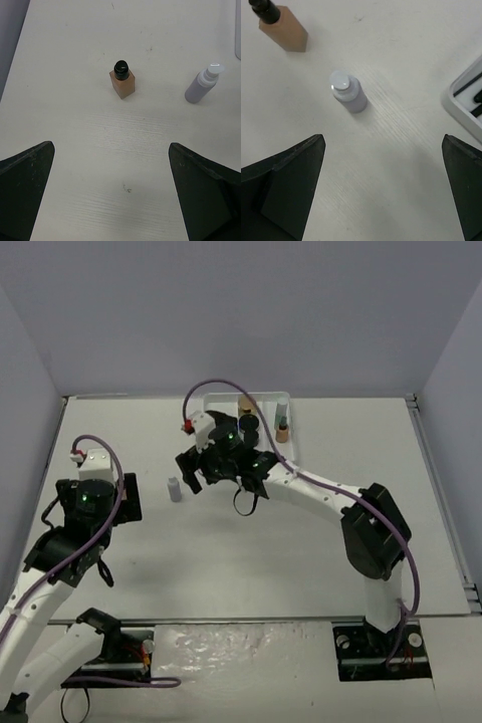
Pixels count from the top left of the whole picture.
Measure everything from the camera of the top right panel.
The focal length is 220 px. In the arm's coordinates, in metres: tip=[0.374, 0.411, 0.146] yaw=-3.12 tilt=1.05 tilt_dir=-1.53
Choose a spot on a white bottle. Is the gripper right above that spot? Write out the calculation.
White bottle: at (348, 96)
Where the gripper would land: (388, 145)
Error right in the picture ≈ -0.035 m
Error up in the picture ≈ 0.044 m
Picture right, in the arm's axes = (cos(yaw), sin(yaw)) = (cos(-3.12), sin(-3.12)) = (-1.000, -0.022)
Picture up, in the arm's axes = (-sin(yaw), cos(yaw)) = (0.022, -1.000)
Move = error right * picture right + error up * picture up = -0.035 * (-1.000, -0.022) + 0.044 * (0.022, -1.000) = (0.036, -0.043) m
New position = tip + move = (0.374, 0.411) + (0.036, -0.043) = (0.410, 0.368) m
Distance to move = sqrt(0.036^2 + (-0.043)^2) = 0.056 m
Lined up (within 0.02 m)? 0.056 >= 0.02, so no
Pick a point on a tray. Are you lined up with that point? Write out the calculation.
Tray: at (470, 118)
Where the gripper would land: (388, 145)
Error right in the picture ≈ 0.097 m
Error up in the picture ≈ 0.028 m
Picture right, in the arm's axes = (cos(yaw), sin(yaw)) = (cos(-3.12), sin(-3.12)) = (-1.000, -0.022)
Picture up, in the arm's axes = (-sin(yaw), cos(yaw)) = (0.022, -1.000)
Move = error right * picture right + error up * picture up = 0.097 * (-1.000, -0.022) + 0.028 * (0.022, -1.000) = (-0.096, -0.030) m
New position = tip + move = (0.374, 0.411) + (-0.096, -0.030) = (0.278, 0.381) m
Distance to move = sqrt((-0.096)^2 + (-0.030)^2) = 0.101 m
Lined up (within 0.02 m)? 0.101 >= 0.02, so no
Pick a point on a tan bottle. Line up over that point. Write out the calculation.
Tan bottle: at (283, 29)
Where the gripper would land: (388, 145)
Error right in the picture ≈ -0.121 m
Error up in the picture ≈ 0.134 m
Picture right, in the arm's axes = (cos(yaw), sin(yaw)) = (cos(-3.12), sin(-3.12)) = (-1.000, -0.022)
Picture up, in the arm's axes = (-sin(yaw), cos(yaw)) = (0.022, -1.000)
Move = error right * picture right + error up * picture up = -0.121 * (-1.000, -0.022) + 0.134 * (0.022, -1.000) = (0.124, -0.131) m
New position = tip + move = (0.374, 0.411) + (0.124, -0.131) = (0.498, 0.280) m
Distance to move = sqrt(0.124^2 + (-0.131)^2) = 0.180 m
Lined up already (within 0.02 m)? 0.180 >= 0.02, so no
